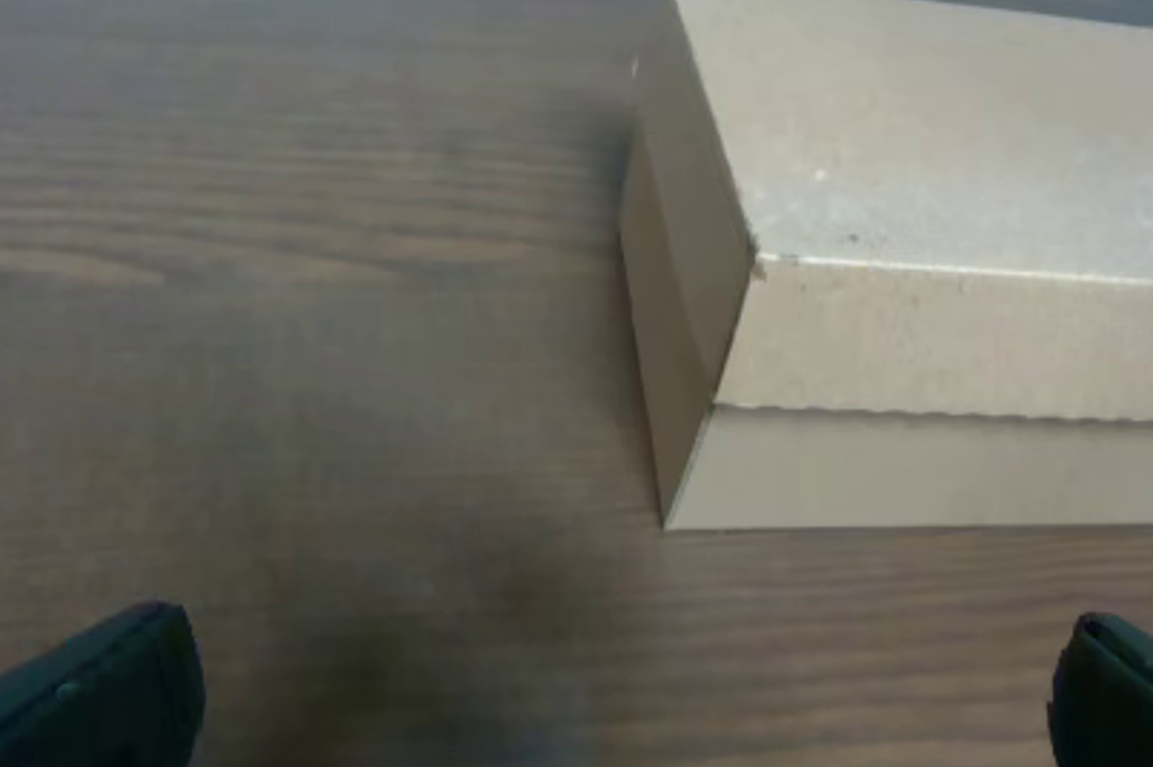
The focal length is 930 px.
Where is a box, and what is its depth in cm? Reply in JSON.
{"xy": [1037, 290], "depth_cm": 19.6}
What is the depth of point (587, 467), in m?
0.272
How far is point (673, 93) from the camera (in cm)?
25.3
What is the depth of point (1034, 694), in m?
0.245
